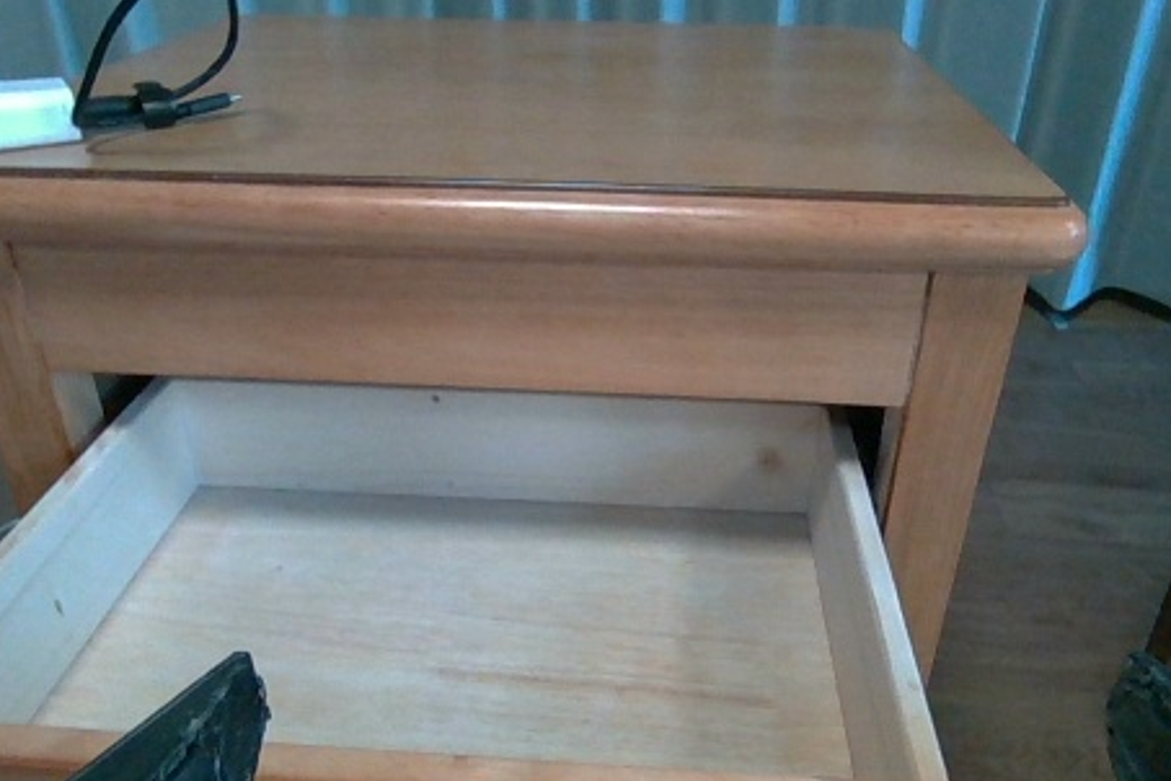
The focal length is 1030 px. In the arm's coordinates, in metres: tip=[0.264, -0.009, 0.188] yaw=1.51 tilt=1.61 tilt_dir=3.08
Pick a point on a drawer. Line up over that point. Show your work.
Drawer: at (456, 619)
Where the gripper would land: below the picture
Gap right in the picture ≈ -0.070 m
Gap up in the picture ≈ 0.299 m
Picture right, in the arm's axes = (cos(yaw), sin(yaw)) = (cos(1.51), sin(1.51)) = (0.061, 0.998)
Picture up, in the arm's axes = (-sin(yaw), cos(yaw)) = (-0.998, 0.061)
Move = gap right × picture right + gap up × picture up = -0.070 × (0.061, 0.998) + 0.299 × (-0.998, 0.061) = (-0.303, -0.052) m
New position = tip + move = (0.264, -0.009) + (-0.303, -0.052) = (-0.039, -0.061) m
Length of the move = √((-0.303)² + (-0.052)²) = 0.307 m
Lined up before moving (within 0.02 m)? 0.307 ≥ 0.02, so no
